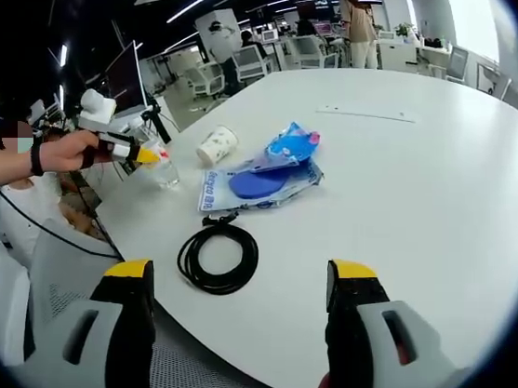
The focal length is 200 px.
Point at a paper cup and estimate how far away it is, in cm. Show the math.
Position in the image: (216, 144)
Edges: (206, 137), (225, 156)
Size in the image = sqrt((225 - 206)^2 + (156 - 137)^2) = 27 px
True size ≈ 6.0 cm
Depth = focal length * true size / size in the image = 200 * 6.0 / 27 = 44.4 cm
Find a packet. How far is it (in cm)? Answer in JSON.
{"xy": [254, 185], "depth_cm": 33.2}
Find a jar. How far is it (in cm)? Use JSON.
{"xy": [165, 173], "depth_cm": 39.8}
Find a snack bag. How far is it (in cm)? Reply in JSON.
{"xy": [289, 146], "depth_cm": 35.4}
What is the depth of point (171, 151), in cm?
59.7
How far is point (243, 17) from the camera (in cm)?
391.9
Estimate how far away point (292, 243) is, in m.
0.23
